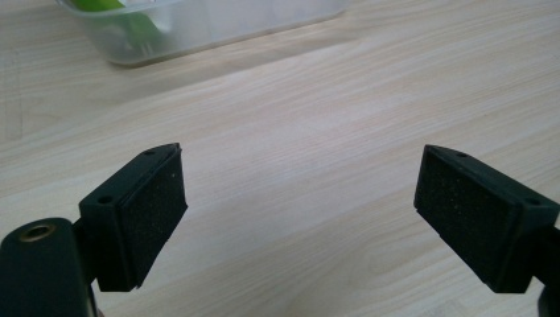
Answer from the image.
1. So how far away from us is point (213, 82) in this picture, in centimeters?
21.5 centimeters or so.
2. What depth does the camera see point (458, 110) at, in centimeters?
Depth: 21.7 centimeters.
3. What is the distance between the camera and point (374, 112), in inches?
I'd estimate 8.3 inches.
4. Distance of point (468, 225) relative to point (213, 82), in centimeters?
18.6 centimeters or so.
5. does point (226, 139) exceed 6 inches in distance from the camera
Yes
